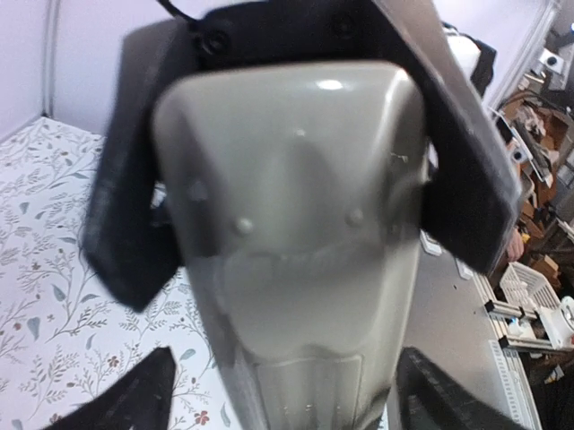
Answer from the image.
1. Am I right that pixel [334, 391] is closer to the camera than pixel [69, 321], or not? (yes/no)
yes
2. Am I right that pixel [327, 382] is closer to the camera than pixel [530, 256], or not? (yes/no)
yes
3. Am I right that pixel [262, 31] is closer to the camera than pixel [195, 97], or not? (yes/no)
no
4. Work out how far pixel [144, 143] is from the camera's viewpoint.
5.0 centimeters
5. Based on this photo, what's the distance between pixel [195, 97] and pixel [327, 382]?
6.3 centimeters
